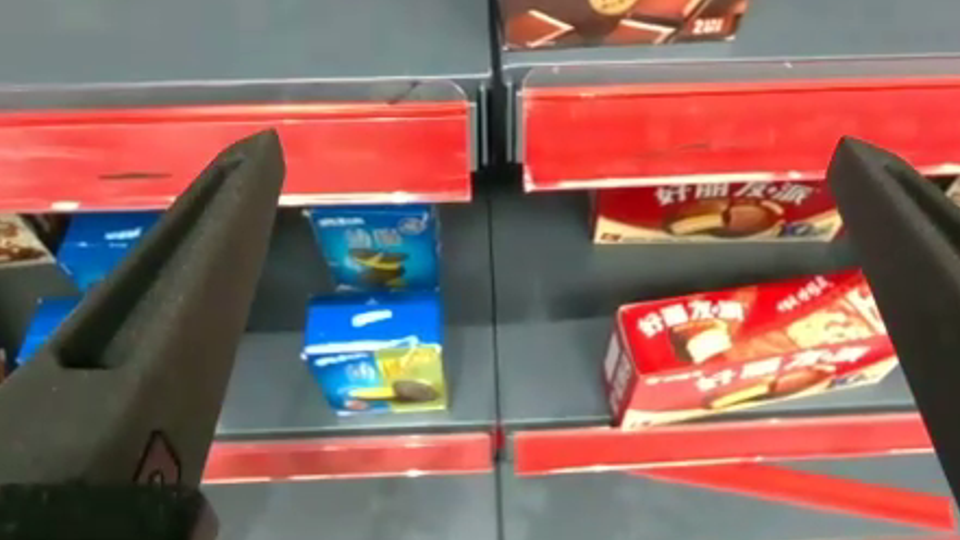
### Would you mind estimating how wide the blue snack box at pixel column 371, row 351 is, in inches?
roughly 3.7in

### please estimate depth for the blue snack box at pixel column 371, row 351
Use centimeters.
It's about 49.1cm away.

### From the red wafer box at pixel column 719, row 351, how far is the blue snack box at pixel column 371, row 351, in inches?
I'd say 9.6in.

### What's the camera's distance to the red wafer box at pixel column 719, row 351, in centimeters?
50.0cm from the camera.

